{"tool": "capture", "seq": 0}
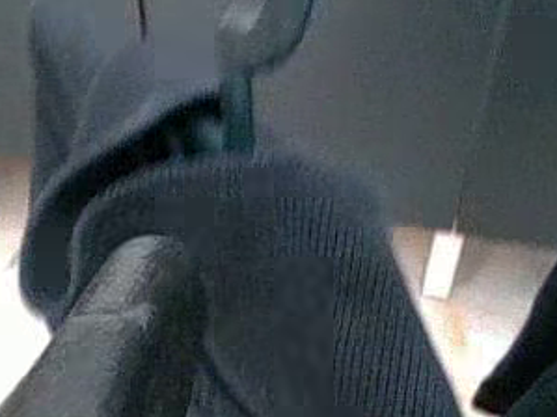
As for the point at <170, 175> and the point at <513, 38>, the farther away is the point at <513, 38>.
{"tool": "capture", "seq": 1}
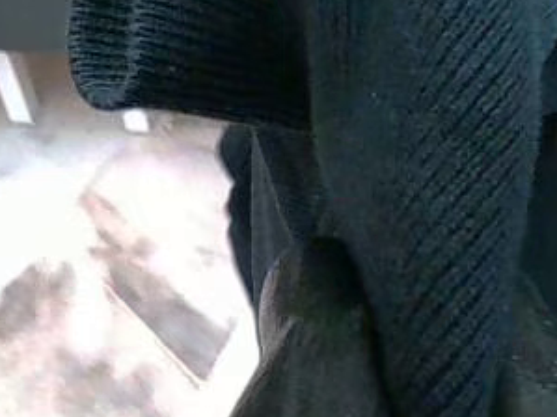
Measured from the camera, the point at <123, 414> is 868 millimetres away.
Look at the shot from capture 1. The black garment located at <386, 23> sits 63 millimetres from the camera.
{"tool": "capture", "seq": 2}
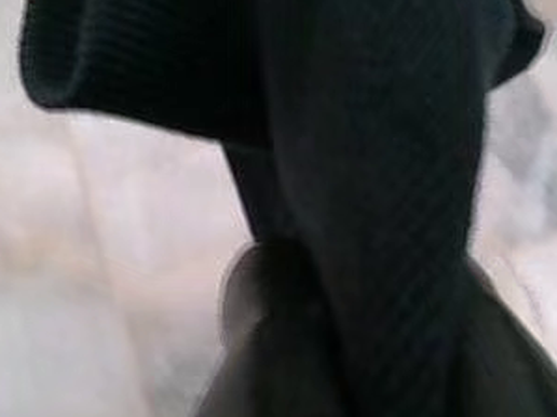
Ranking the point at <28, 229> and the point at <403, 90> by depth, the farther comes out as the point at <28, 229>.
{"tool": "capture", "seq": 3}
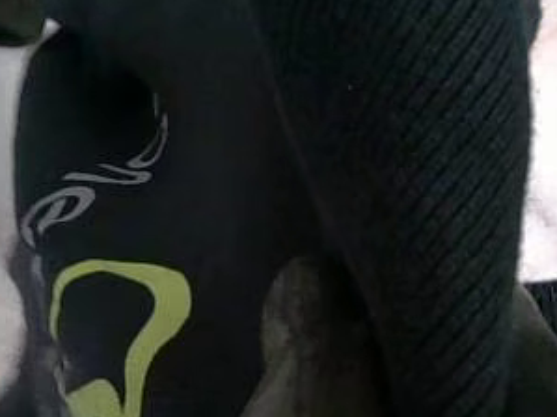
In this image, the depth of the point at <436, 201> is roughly 61 millimetres.
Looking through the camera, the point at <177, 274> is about 130 millimetres away.
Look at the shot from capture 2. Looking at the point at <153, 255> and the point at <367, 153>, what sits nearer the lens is the point at <367, 153>.
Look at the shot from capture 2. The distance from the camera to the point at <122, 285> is 861 millimetres.
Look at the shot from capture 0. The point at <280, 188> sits 112 millimetres from the camera.
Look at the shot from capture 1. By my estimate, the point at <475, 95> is 60 millimetres from the camera.
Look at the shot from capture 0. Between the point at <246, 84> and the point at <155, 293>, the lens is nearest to the point at <155, 293>.
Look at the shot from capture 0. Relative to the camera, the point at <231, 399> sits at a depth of 140 millimetres.
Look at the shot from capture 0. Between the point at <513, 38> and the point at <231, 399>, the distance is 676 millimetres.
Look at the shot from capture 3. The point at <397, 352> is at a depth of 62 millimetres.
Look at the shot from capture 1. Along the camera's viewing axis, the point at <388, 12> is 63 millimetres out.
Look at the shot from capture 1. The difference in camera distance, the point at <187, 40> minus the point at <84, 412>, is -795 millimetres.
